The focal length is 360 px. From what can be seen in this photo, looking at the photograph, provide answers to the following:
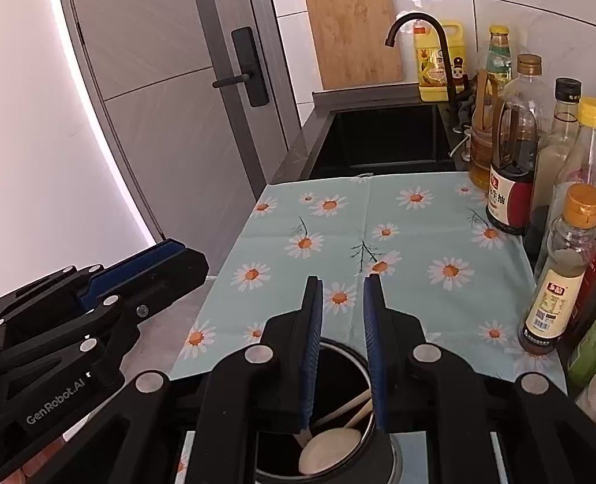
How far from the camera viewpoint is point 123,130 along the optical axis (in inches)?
53.99

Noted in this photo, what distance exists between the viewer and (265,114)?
1.188 m

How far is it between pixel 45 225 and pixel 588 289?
5.317ft

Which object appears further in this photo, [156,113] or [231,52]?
[156,113]

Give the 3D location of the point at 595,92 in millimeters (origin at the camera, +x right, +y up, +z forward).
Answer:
(336, 163, 269)

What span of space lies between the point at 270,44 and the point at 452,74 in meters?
0.579

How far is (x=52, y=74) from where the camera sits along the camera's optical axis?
3.652 ft

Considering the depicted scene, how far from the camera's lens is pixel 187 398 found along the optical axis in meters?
0.077

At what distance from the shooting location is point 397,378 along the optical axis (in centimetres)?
7.9

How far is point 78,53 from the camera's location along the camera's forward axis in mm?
1154

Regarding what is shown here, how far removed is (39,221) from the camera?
3.801 ft

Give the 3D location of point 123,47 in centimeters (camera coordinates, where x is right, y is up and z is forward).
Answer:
(-71.1, 72.7, 111.2)

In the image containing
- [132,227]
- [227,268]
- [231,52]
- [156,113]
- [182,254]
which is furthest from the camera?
[132,227]

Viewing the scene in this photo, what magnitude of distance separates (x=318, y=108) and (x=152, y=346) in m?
1.370

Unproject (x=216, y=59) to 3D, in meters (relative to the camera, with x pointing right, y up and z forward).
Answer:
(-0.297, 0.616, 1.086)

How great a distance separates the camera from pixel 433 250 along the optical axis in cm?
48.6

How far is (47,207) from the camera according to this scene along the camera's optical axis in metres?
1.190

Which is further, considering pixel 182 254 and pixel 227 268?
pixel 227 268

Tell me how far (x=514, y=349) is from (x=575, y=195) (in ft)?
0.657

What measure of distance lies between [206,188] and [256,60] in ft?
2.029

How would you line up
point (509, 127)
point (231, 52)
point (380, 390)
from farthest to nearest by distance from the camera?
point (231, 52) → point (509, 127) → point (380, 390)

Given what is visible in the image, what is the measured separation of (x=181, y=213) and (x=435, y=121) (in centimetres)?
119.0

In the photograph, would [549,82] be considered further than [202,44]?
No
